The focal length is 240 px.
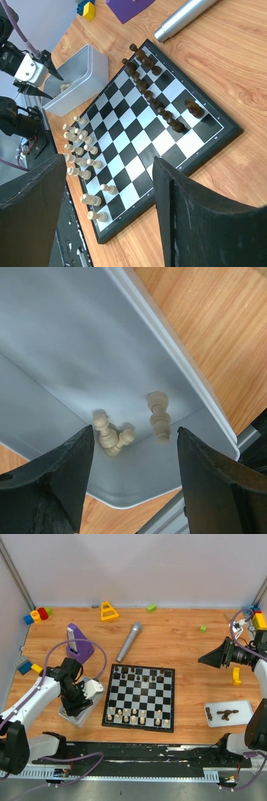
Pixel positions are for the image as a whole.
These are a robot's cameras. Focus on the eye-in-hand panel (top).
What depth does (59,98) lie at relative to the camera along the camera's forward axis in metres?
0.57

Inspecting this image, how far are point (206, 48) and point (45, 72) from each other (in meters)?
0.30

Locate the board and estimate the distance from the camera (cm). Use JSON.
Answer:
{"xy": [151, 110], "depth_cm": 41.2}

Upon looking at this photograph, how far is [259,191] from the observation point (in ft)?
0.93

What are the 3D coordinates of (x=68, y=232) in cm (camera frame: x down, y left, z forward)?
(19.8, 13.1, 47.1)

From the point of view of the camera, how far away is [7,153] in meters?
0.80

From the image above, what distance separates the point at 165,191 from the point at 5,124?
615 mm

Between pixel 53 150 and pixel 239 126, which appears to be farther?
pixel 53 150

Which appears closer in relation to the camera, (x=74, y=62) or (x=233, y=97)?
(x=233, y=97)

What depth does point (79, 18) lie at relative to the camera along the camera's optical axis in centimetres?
78.7

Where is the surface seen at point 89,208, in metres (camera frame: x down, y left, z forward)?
(0.137, 0.081, 0.432)

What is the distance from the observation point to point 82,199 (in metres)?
0.39

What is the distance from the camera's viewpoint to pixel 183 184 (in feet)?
0.31

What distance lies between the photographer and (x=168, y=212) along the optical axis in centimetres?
10.1

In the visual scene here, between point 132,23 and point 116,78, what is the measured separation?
158 millimetres

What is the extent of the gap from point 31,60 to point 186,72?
0.29 m

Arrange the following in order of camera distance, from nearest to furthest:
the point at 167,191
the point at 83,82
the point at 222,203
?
the point at 222,203 → the point at 167,191 → the point at 83,82

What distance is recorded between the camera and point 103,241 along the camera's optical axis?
1.286 feet
